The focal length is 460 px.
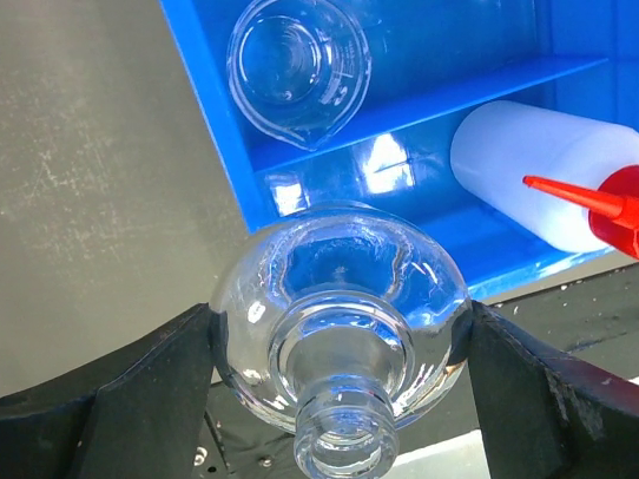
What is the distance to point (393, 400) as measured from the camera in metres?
0.12

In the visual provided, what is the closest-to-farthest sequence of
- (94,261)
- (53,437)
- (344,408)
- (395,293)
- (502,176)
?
1. (53,437)
2. (344,408)
3. (395,293)
4. (502,176)
5. (94,261)

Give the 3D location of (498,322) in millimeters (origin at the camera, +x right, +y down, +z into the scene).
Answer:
(47, 22, 118)

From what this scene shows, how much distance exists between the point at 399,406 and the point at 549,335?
0.928 ft

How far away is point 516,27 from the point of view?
0.26 m

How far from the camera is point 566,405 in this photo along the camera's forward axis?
0.251 feet

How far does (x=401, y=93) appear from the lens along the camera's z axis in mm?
265

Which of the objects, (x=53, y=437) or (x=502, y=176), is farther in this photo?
(x=502, y=176)

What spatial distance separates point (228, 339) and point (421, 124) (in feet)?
0.64

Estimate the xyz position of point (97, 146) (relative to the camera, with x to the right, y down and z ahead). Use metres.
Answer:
(-0.120, -0.050, 0.254)

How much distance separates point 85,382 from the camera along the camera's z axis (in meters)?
0.08

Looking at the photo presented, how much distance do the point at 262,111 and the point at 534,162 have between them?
141mm

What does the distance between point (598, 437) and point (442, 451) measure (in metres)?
0.36

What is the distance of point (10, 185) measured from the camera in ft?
0.83

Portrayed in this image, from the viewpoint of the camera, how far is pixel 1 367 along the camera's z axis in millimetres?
292

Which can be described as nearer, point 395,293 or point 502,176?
point 395,293

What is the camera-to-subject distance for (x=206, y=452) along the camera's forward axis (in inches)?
13.20
